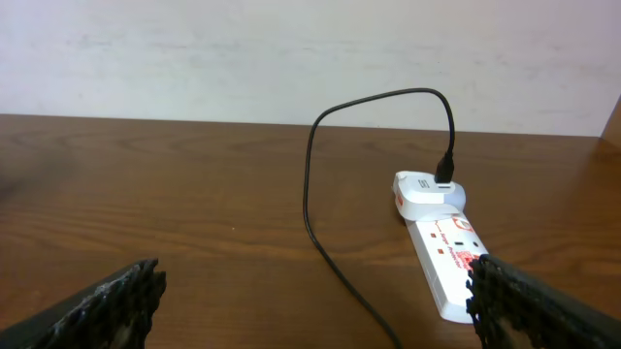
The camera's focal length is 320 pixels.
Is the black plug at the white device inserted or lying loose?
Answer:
It is inserted in the top of the white device.
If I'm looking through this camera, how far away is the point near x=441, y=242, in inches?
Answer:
12
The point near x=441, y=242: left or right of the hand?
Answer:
right
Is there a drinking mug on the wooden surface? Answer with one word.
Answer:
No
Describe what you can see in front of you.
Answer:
A white device with red markings lies on a brown wooden surface, and a black cable runs up from it in an arch and back down toward the bottom of the view. A plain pale wall is behind the surface. Dark gripper fingers show at the lower left and lower right.
